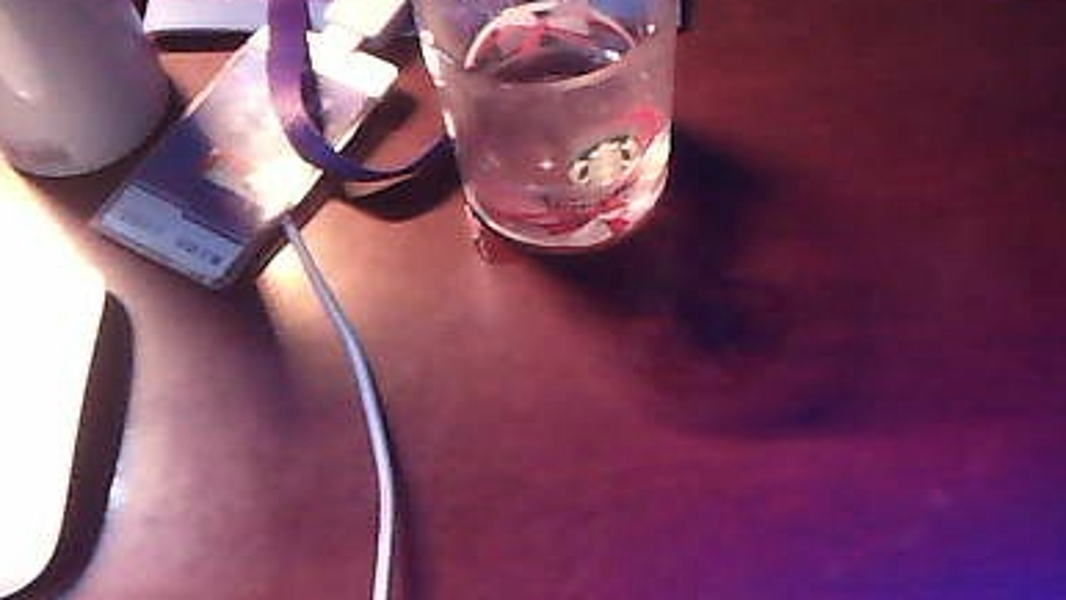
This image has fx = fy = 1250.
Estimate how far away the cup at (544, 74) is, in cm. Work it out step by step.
Real size ≈ 7.2 cm
Edges: (432, 74), (672, 74)
Size in the image = 672 - 432 = 240 px
Depth = focal length * real size / size in the image = 1250 * 7.2 / 240 = 37.5 cm
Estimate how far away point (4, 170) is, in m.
0.451
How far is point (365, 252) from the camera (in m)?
0.427
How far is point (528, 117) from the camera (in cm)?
36.1
